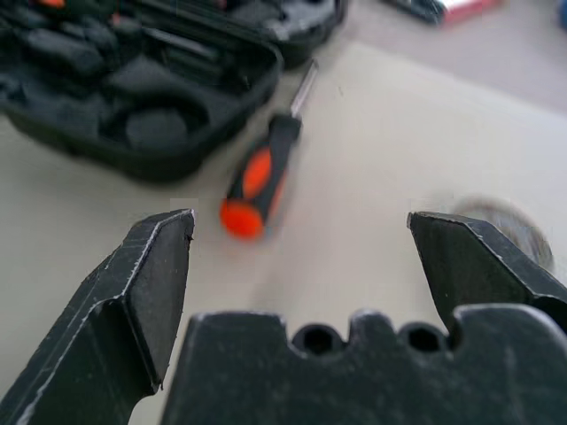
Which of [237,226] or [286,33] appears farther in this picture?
[286,33]

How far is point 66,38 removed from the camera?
0.221 meters

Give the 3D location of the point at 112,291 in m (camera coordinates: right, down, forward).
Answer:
(-0.028, 0.014, 0.059)

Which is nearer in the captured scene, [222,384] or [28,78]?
[222,384]

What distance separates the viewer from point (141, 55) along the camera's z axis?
0.780 feet

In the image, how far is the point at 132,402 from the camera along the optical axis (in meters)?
0.063

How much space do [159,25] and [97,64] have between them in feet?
0.205

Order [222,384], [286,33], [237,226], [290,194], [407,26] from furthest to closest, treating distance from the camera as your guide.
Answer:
[407,26], [286,33], [290,194], [237,226], [222,384]

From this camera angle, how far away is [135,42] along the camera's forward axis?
23.9 centimetres

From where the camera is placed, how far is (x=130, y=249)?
70mm

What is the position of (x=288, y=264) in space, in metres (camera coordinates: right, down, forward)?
(0.004, 0.027, 0.170)

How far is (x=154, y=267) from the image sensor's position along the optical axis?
0.229 ft

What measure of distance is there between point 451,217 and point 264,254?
0.101 meters

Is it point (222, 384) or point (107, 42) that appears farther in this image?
point (107, 42)

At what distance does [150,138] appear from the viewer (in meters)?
0.186

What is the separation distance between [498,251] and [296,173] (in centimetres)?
14.9

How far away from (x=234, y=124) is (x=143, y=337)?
0.153m

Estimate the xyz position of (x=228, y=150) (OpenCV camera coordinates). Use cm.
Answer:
(-3.1, -3.6, 21.6)

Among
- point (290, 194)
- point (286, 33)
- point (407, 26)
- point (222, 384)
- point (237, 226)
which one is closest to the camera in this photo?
point (222, 384)

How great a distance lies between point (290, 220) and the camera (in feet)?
0.617

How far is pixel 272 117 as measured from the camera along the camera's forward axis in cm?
21.1

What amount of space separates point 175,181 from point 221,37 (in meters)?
0.121
